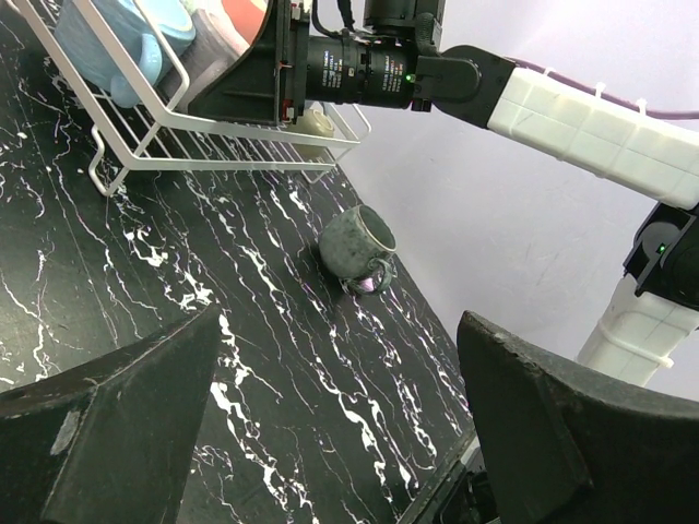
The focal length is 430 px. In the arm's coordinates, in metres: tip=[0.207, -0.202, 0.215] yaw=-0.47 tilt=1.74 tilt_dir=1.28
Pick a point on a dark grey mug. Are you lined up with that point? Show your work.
Dark grey mug: at (357, 242)
Going straight down, the gripper lands at: (76, 509)
Gap right in the picture ≈ 0.154 m
Gap up in the picture ≈ 0.354 m
Picture right, in the arm's axes = (cos(yaw), sin(yaw)) = (cos(-0.47), sin(-0.47)) = (0.892, -0.453)
Picture up, in the arm's axes = (-sin(yaw), cos(yaw)) = (0.453, 0.892)
Move = gap right × picture right + gap up × picture up = 0.154 × (0.892, -0.453) + 0.354 × (0.453, 0.892) = (0.298, 0.246) m
Goal = tip + move = (0.207, -0.202) + (0.298, 0.246) = (0.505, 0.044) m
Length of the move = √(0.298² + 0.246²) = 0.386 m
Lined up (within 0.02 m)? 0.386 ≥ 0.02, so no
